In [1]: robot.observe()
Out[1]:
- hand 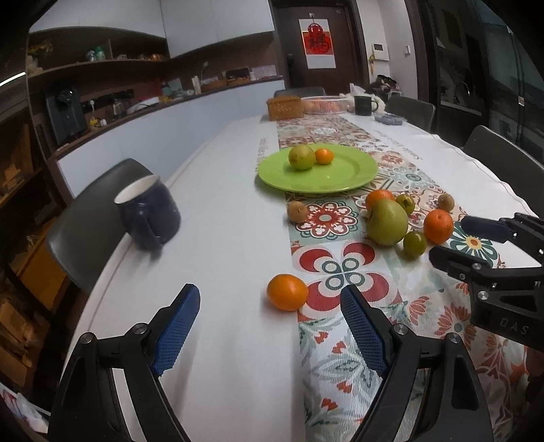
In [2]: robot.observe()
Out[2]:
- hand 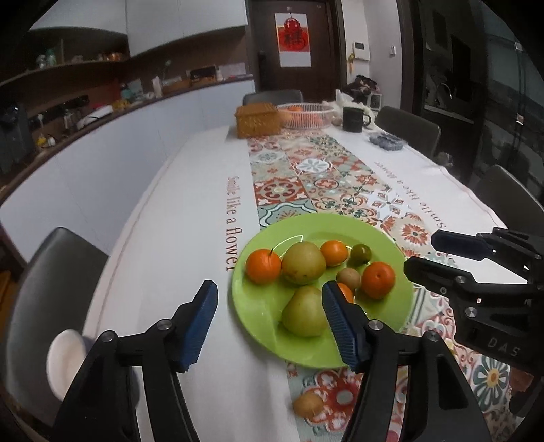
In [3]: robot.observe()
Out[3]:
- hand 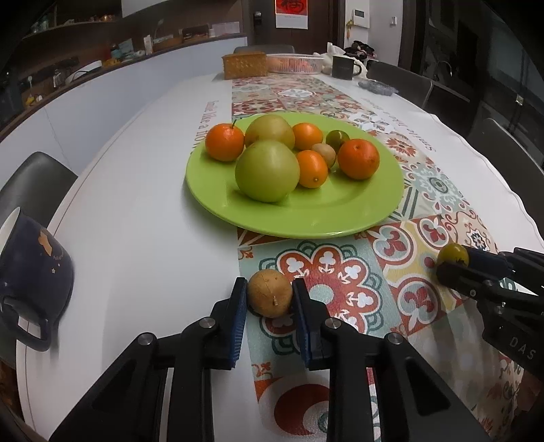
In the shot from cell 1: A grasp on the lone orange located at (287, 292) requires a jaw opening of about 3.5 centimetres.
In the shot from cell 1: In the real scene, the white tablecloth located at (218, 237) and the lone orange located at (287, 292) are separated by 14.5 centimetres, point to point.
